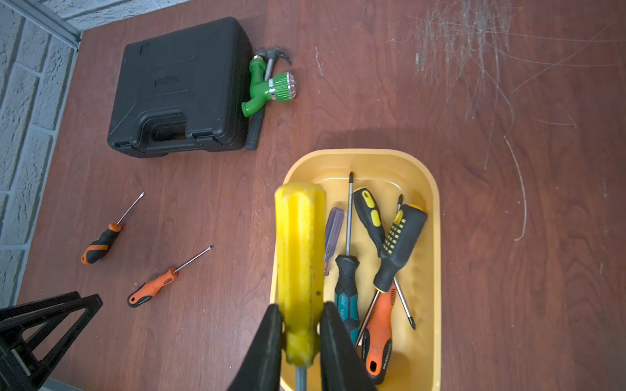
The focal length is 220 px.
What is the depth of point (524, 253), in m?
0.24
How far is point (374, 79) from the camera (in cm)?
32.9
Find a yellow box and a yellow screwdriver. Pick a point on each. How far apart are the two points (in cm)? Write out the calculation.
Yellow box: pixel (388, 170), depth ≈ 27.1 cm
Yellow screwdriver: pixel (301, 198), depth ≈ 7.3 cm
Offset in the image plane ≈ 11.0 cm
Depth offset = 27.1 - 7.3 = 19.8 cm
Straight-line distance = √(offset in the image plane² + depth offset²) = √(11.0² + 19.8²) = 22.7 cm
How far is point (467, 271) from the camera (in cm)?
25.5
